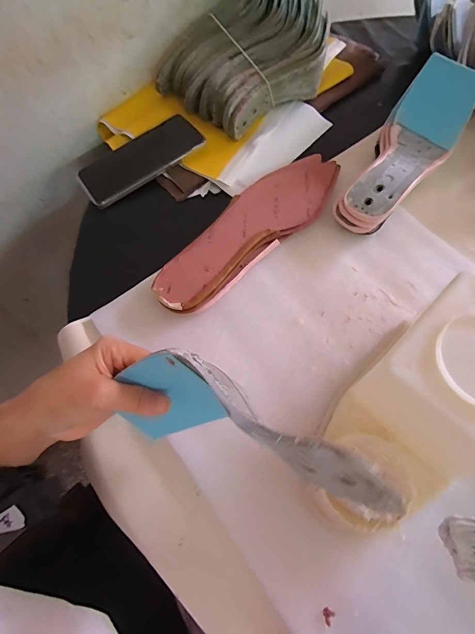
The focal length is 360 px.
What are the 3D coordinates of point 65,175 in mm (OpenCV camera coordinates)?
(-253, -209, 527)

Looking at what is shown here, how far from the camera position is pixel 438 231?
43.0 centimetres

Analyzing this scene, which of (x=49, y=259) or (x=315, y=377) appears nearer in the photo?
(x=315, y=377)

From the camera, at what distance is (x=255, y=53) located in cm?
46.5

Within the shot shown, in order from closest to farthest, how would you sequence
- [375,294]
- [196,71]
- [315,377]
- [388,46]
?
[315,377], [375,294], [196,71], [388,46]

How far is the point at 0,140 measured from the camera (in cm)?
43.9

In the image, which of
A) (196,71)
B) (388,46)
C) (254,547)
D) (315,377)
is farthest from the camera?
(388,46)

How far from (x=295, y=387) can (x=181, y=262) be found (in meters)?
0.175

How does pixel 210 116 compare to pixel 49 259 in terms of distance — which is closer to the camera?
pixel 210 116

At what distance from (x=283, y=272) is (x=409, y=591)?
295 millimetres

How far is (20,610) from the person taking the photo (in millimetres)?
227

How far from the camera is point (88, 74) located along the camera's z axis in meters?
0.461

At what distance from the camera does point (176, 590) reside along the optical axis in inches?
11.05

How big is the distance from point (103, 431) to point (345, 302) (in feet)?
0.900

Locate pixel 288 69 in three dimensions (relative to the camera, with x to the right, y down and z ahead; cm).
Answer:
(6.4, -31.0, 44.8)

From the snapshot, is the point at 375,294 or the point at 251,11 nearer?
the point at 375,294

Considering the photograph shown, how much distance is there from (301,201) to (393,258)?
4.90 inches

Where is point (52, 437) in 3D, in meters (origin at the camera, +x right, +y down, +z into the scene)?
(-0.138, 0.090, 0.267)

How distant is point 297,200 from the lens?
425mm

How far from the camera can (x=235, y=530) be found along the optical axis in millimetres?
294

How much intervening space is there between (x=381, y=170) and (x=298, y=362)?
0.771ft

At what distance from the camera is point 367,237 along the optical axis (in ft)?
1.364

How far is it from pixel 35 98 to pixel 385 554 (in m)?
0.603
